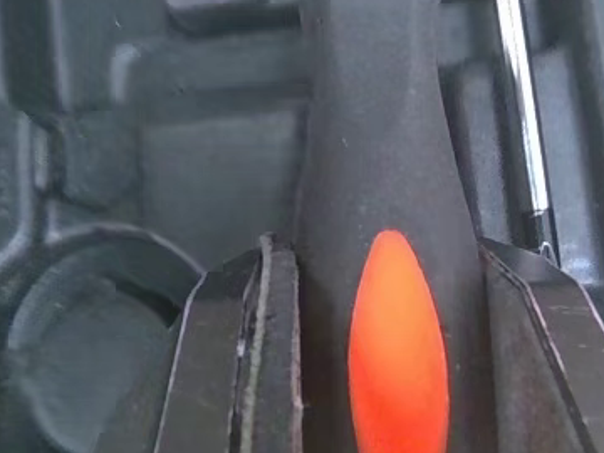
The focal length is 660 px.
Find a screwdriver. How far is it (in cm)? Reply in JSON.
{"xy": [395, 351], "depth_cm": 7.7}
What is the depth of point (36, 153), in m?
0.133
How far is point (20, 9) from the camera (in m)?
0.141
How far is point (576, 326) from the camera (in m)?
0.071
